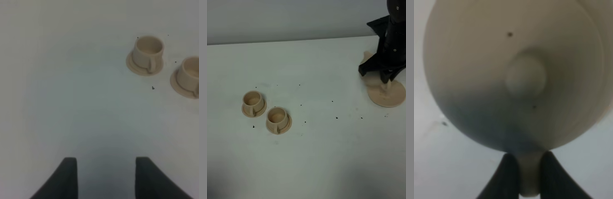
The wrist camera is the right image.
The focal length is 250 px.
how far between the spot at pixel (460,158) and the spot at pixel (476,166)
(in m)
0.018 m

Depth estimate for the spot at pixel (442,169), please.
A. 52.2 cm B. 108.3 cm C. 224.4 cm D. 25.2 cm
D.

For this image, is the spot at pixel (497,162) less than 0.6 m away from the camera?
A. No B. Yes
B.

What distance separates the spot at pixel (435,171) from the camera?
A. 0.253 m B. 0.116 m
A.

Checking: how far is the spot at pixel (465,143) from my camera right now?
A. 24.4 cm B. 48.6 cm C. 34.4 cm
A.

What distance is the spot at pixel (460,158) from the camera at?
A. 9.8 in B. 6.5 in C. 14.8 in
A.

